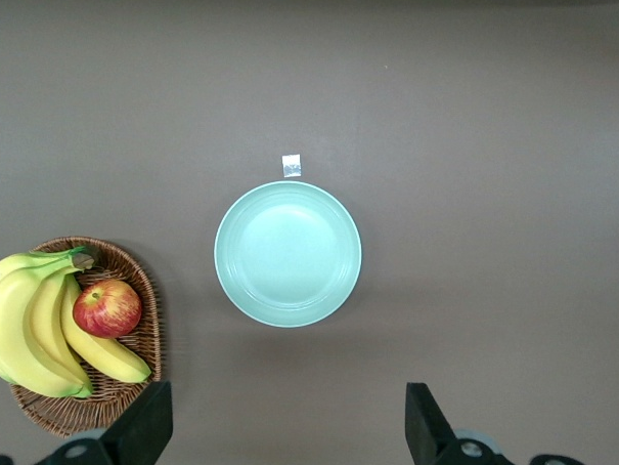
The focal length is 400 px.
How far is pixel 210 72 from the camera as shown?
530 mm

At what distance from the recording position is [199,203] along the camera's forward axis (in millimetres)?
543

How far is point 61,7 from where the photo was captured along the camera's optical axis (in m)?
0.522

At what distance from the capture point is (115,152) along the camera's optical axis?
53.6cm

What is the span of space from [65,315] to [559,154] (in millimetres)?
684

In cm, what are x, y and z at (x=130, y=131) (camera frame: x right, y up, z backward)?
(-24.0, 13.5, -53.5)

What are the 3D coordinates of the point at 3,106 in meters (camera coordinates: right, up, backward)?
(-0.405, 0.167, -0.530)

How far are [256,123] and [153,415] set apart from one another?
45.4cm

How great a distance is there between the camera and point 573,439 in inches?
22.70

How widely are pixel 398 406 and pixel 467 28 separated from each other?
534mm

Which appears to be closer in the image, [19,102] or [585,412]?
[19,102]

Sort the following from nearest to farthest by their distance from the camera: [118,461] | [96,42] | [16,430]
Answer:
[118,461]
[96,42]
[16,430]

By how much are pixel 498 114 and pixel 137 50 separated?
492mm

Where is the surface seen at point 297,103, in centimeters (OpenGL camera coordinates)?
(-1.6, 17.2, -53.5)

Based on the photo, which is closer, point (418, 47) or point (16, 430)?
point (418, 47)

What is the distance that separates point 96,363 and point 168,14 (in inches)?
18.13

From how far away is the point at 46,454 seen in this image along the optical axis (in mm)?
568

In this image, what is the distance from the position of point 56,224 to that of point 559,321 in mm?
721

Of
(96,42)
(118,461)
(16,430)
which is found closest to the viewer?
(118,461)

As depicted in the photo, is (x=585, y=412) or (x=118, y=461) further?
(x=585, y=412)

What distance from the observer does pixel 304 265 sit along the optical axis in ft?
1.802

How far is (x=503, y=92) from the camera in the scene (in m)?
0.537

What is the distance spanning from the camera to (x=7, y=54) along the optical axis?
526 mm
